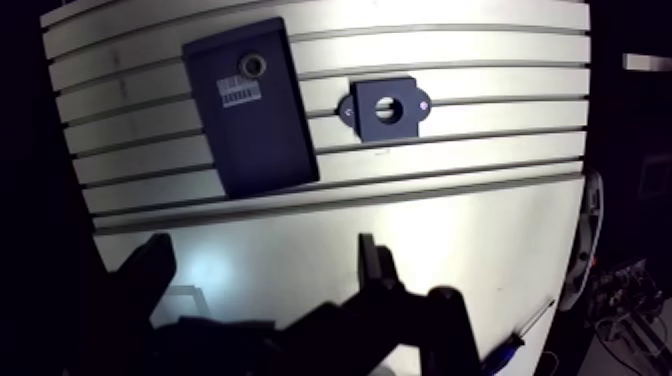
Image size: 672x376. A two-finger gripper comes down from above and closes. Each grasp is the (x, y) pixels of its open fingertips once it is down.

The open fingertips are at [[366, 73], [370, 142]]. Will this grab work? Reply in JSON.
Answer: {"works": true}

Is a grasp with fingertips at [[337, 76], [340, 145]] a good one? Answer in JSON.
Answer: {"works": false, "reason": "slips"}

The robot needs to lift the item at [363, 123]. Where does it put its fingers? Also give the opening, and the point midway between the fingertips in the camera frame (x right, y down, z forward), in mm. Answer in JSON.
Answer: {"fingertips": [[353, 139], [373, 72]], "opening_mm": 90, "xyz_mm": [39, -116, 472]}

